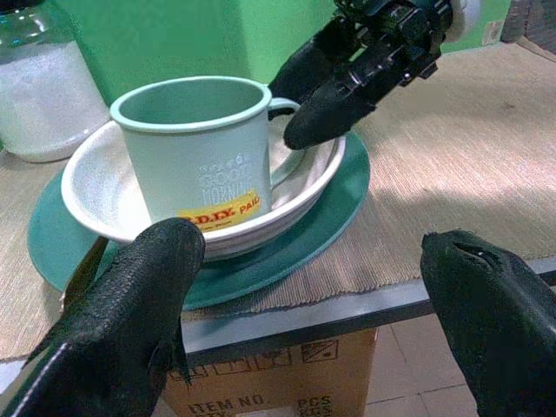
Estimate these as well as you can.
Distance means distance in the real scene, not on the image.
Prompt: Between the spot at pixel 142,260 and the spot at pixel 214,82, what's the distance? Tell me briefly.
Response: That's roughly 17.0 cm.

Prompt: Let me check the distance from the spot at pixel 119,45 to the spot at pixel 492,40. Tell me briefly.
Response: I get 45.3 cm.

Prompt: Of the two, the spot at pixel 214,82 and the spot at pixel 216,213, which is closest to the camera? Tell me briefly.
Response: The spot at pixel 216,213.

